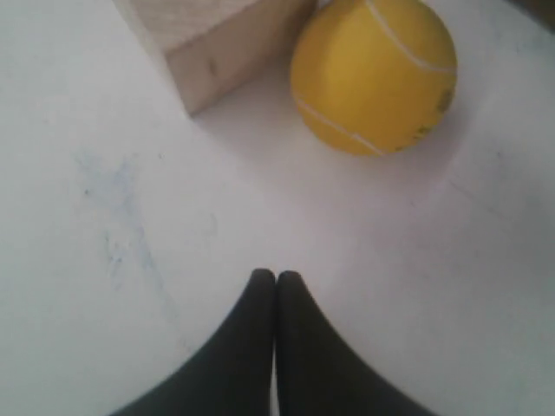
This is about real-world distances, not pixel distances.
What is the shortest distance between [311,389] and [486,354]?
14.9 centimetres

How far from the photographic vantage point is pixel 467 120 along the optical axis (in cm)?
19.6

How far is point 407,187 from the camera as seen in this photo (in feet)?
0.622

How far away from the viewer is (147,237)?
0.177 m

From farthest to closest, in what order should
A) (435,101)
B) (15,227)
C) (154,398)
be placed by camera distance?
(15,227)
(435,101)
(154,398)

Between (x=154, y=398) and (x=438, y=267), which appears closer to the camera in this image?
(x=154, y=398)

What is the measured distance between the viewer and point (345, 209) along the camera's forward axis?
0.609ft

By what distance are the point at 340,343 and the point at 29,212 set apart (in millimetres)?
146

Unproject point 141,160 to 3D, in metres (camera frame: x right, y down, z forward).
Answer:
(-0.057, -0.012, 0.181)

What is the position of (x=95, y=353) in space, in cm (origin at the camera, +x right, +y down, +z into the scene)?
(-7.1, 6.4, 16.9)

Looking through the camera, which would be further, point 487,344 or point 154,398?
point 487,344

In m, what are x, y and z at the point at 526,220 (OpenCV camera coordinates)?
(0.112, 0.014, 0.192)

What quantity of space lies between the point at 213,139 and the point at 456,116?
11.0 cm

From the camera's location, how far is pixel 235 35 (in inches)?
5.57

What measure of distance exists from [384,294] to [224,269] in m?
0.069

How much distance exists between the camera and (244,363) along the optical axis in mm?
73

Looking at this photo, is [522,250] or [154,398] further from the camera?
[522,250]

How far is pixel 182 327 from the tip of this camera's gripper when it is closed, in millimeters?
69

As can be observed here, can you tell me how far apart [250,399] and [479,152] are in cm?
17.1

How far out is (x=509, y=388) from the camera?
181mm

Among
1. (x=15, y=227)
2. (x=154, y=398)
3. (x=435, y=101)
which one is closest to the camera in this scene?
(x=154, y=398)

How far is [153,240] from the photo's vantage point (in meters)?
0.177

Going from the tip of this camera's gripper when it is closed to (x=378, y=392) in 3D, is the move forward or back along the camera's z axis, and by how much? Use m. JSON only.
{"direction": "back", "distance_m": 0.055}

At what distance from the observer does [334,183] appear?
18.7 centimetres

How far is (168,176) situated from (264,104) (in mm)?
52

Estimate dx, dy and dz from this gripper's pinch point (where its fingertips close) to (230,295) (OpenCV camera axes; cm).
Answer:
(-1.8, 1.2, 5.6)

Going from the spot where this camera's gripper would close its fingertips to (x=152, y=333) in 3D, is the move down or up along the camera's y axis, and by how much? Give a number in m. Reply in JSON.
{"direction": "down", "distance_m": 0.025}
